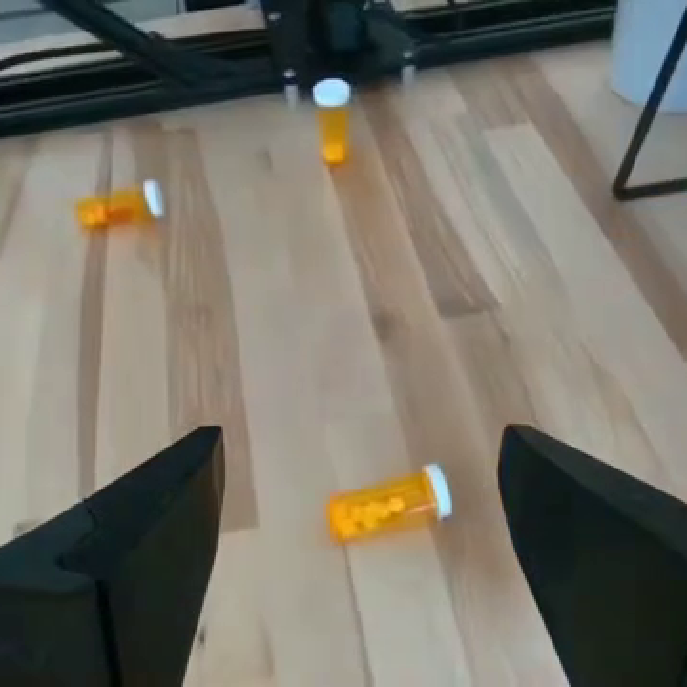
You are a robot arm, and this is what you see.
Could you tell me whether the orange medicine bottle near (403,504) would fit into a gap 0.01 m wide? (Y/N)

N.

how long the orange medicine bottle near (403,504) is? Round it.

0.06 m.

